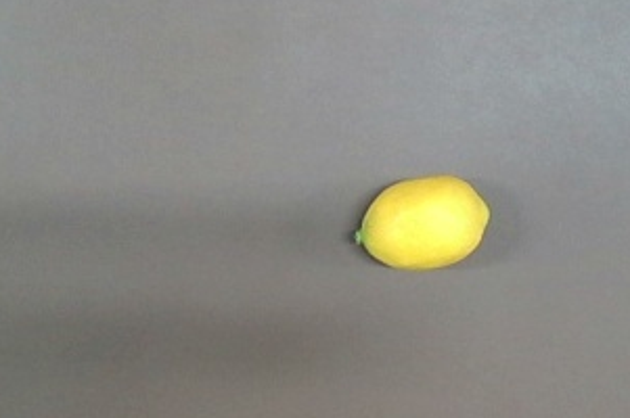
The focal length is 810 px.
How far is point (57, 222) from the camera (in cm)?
59.0
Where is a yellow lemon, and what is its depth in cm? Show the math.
Position in the image: (425, 222)
Edge pixels: (361, 223), (488, 223)
Span in pixels = 488 - 361 = 127 px
True span ≈ 8.6 cm
Depth = focal length * true span / span in pixels = 810 * 8.6 / 127 = 54.9 cm
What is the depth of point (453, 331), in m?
0.594
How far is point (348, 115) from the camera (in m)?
0.572
